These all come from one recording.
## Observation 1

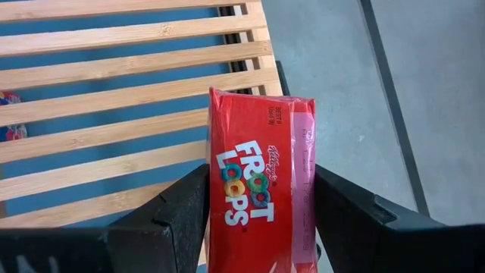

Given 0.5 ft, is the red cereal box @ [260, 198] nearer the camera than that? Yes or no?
yes
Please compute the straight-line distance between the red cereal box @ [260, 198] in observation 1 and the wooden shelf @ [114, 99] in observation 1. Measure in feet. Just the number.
0.6
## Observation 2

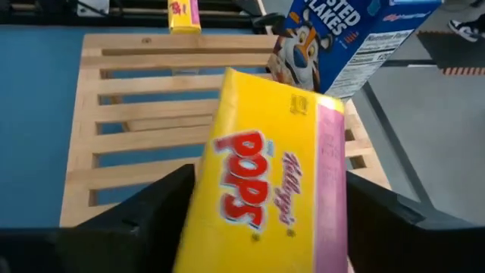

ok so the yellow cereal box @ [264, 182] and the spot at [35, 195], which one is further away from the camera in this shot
spot at [35, 195]
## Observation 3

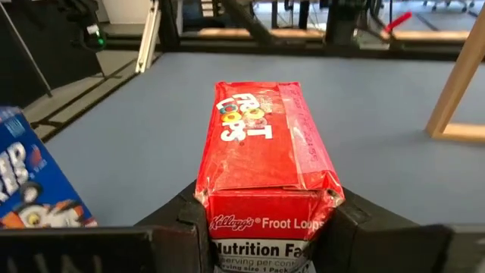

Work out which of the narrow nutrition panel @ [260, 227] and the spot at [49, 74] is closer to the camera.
narrow nutrition panel @ [260, 227]
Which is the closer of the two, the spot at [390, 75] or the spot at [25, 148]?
spot at [25, 148]
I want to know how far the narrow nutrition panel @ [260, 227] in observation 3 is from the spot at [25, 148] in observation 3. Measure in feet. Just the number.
0.5
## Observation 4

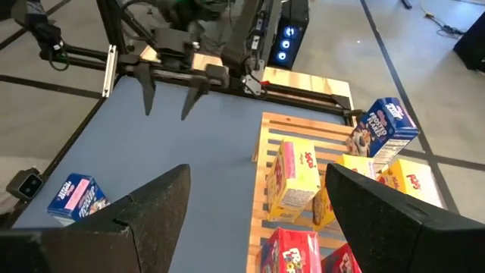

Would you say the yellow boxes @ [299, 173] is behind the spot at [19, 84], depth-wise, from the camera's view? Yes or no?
no
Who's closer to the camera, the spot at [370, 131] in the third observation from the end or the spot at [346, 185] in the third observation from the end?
spot at [346, 185] in the third observation from the end
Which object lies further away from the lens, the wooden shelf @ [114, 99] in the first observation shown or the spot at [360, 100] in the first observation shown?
spot at [360, 100] in the first observation shown
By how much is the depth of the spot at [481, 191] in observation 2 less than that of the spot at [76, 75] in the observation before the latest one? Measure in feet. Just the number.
3.3
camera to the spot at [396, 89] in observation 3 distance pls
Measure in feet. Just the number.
1.2
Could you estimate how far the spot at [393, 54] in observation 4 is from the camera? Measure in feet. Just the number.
9.2
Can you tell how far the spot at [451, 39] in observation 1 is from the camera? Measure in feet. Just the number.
5.6
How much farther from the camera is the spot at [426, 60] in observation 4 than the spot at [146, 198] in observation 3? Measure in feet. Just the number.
8.4
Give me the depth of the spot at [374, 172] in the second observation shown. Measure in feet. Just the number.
0.7
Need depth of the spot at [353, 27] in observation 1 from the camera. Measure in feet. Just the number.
5.1
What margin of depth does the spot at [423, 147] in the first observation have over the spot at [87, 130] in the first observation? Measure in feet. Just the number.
4.4
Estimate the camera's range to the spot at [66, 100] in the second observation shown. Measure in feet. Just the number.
1.2
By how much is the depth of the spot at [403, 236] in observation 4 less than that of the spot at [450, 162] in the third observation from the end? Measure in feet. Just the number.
5.1
